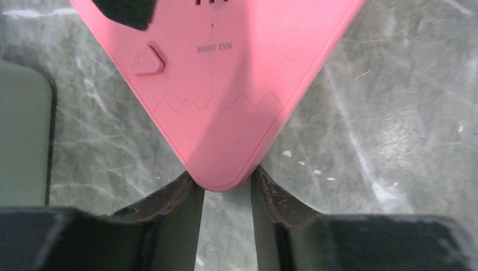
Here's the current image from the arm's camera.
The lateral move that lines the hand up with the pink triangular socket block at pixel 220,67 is 0.2 cm left.
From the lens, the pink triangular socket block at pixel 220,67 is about 10.7 cm away.
